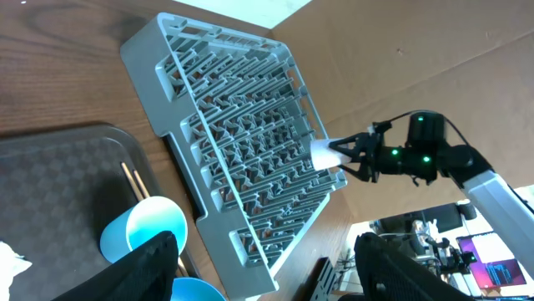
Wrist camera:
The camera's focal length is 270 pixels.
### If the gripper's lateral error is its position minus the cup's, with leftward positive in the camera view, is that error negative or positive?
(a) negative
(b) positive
(a) negative

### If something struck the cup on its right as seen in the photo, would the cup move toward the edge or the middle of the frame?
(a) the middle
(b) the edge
(b) the edge

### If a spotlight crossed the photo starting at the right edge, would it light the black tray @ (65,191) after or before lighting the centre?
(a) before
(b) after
(b) after

